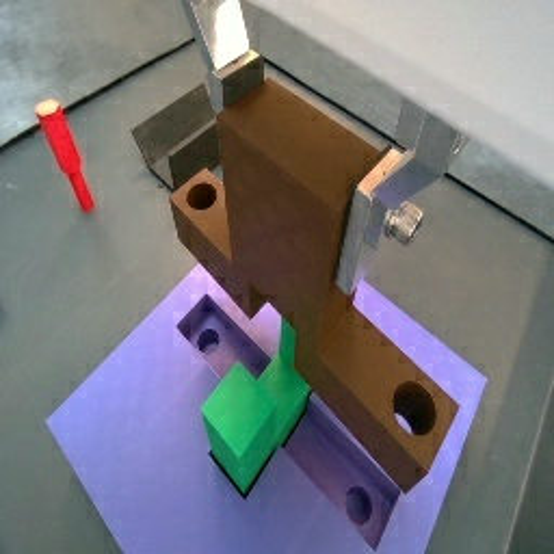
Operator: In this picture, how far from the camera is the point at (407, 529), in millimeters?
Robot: ~208 mm.
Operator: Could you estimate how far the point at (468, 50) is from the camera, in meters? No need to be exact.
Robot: ~0.06 m.
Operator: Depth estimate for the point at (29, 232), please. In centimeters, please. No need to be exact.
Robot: ~39 cm.
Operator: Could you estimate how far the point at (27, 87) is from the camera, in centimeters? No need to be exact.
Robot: ~47 cm.
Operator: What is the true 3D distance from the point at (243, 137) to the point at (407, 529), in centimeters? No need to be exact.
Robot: ~20 cm.
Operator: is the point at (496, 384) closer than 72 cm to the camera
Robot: Yep.
